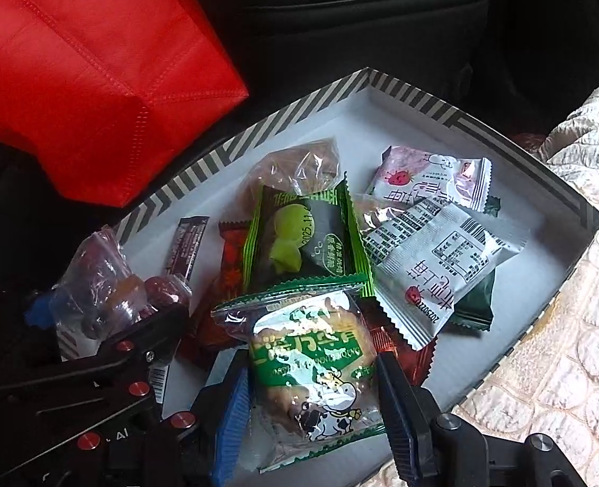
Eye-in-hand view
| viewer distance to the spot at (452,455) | 56 millimeters. |
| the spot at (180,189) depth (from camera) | 231 millimeters. |
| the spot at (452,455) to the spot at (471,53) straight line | 536 millimeters. |
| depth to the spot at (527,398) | 118 millimeters. |
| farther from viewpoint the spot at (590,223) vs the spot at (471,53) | The spot at (471,53). |
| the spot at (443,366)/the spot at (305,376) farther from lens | The spot at (443,366). |
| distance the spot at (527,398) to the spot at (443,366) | 50 millimeters. |
